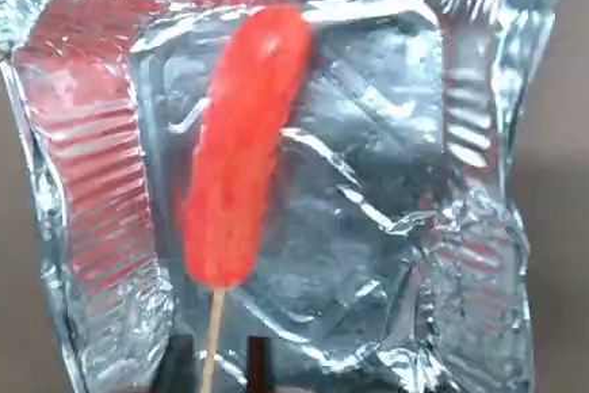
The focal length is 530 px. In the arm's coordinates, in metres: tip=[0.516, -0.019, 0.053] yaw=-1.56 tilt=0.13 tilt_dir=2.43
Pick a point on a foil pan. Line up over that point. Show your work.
Foil pan: at (477, 336)
Going straight down, the gripper lands at: (237, 308)
Offset right in the image ≈ 0.079 m
Offset up in the image ≈ 0.003 m
Image right, in the arm's axes = (cos(yaw), sin(yaw)) = (cos(-1.56), sin(-1.56)) = (0.011, -1.000)
Image up, in the arm's axes = (-sin(yaw), cos(yaw)) = (1.000, 0.011)
Move = offset right * image right + offset up * image up = 0.079 * (0.011, -1.000) + 0.003 * (1.000, 0.011) = (0.004, -0.079) m
Goal = tip + move = (0.516, -0.019) + (0.004, -0.079) = (0.520, -0.098) m
Length of the move = sqrt(0.004^2 + (-0.079)^2) = 0.079 m
Already lined up (within 0.02 m)? 0.079 >= 0.02, so no
